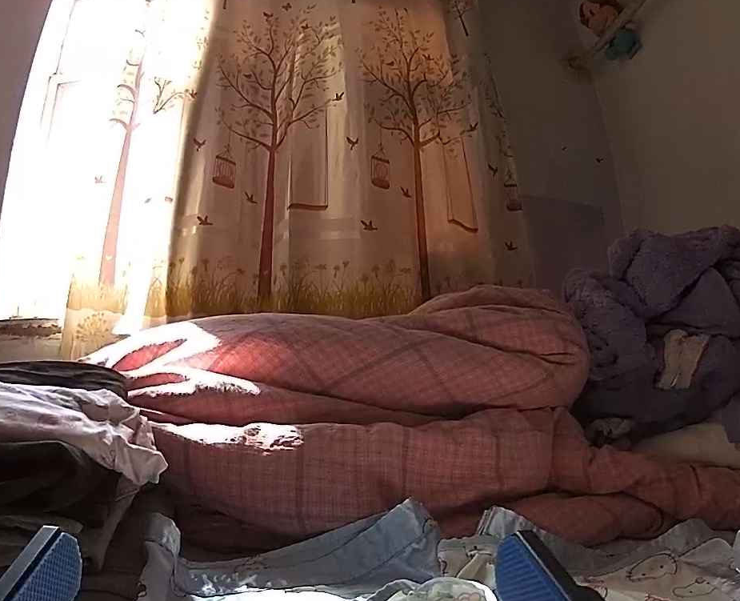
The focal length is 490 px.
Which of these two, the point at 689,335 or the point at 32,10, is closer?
the point at 689,335

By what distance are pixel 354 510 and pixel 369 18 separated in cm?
166.9

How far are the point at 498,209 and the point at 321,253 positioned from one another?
2.129 ft

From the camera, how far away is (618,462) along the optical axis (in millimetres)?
526

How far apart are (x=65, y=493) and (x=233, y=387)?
279 millimetres

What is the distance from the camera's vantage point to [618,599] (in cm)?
28.9

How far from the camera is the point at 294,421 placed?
525mm

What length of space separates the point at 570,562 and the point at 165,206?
1336 mm

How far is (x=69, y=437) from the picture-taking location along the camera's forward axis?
0.297m

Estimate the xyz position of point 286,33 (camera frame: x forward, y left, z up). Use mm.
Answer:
(1650, 266, 1025)

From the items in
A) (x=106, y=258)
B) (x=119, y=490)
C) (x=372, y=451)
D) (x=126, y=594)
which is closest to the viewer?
(x=126, y=594)

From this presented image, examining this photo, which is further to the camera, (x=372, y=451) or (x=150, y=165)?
(x=150, y=165)

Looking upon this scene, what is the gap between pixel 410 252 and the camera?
151.9 cm

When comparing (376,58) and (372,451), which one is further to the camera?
(376,58)

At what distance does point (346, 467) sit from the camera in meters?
0.465

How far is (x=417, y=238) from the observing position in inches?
60.98

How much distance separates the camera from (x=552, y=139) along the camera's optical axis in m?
1.790

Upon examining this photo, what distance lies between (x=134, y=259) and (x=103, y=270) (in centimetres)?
9.9

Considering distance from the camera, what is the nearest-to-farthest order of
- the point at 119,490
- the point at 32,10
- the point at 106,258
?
the point at 119,490, the point at 106,258, the point at 32,10

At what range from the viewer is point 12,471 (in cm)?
25.0

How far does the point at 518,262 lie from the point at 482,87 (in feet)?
2.241

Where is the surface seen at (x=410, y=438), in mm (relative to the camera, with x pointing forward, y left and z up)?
(498, -45, -142)

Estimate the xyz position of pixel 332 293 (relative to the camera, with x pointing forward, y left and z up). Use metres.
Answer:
(1.421, 0.108, 0.021)
